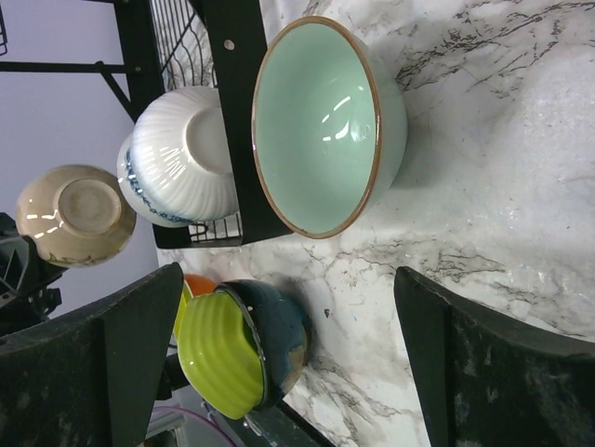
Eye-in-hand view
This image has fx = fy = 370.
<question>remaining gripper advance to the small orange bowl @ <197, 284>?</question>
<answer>Approx. 181 mm</answer>
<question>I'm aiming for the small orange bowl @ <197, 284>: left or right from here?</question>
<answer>Left</answer>
